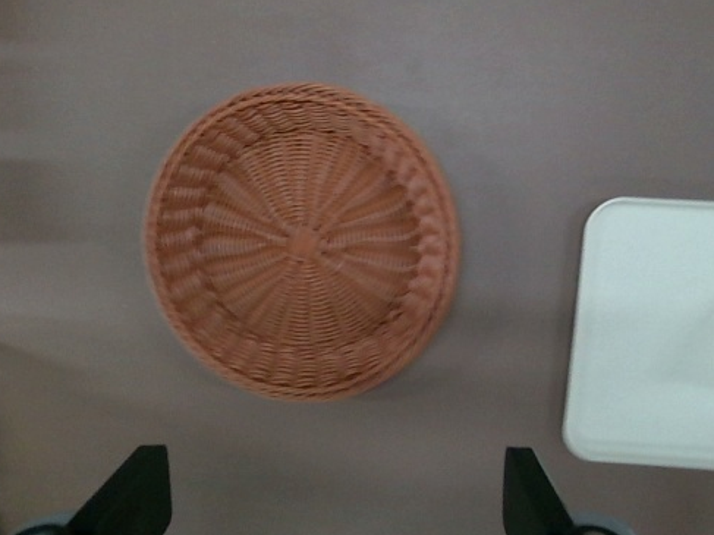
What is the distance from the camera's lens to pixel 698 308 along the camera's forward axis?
0.532 m

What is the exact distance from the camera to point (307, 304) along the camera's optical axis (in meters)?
0.571

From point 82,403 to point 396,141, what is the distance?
0.446 m

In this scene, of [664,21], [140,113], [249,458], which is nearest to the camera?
[664,21]

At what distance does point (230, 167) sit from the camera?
557mm

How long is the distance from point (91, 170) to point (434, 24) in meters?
0.373

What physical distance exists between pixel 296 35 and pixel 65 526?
51.3cm

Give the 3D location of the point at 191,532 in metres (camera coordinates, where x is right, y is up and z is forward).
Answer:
(-0.185, -0.297, 0.641)

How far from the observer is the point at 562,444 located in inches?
22.52

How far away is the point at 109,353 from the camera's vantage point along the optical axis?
622 millimetres

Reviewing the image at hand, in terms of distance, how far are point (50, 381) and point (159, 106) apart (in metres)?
0.324

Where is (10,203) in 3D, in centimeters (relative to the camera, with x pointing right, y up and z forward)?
(-36.2, 6.7, 61.0)

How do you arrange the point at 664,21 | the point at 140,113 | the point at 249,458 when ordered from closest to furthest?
the point at 664,21 < the point at 140,113 < the point at 249,458

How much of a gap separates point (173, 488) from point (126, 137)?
382mm

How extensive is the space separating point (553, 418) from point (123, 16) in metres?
0.585

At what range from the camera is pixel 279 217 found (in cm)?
56.0

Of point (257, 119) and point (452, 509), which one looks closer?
point (257, 119)

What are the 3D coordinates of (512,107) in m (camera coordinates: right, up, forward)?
(0.147, 0.151, 0.531)

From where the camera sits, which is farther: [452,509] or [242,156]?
[452,509]

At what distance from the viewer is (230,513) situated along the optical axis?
63.1cm

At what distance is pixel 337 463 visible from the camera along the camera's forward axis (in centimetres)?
60.6

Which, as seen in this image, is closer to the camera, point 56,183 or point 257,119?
point 257,119

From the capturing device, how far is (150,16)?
563mm
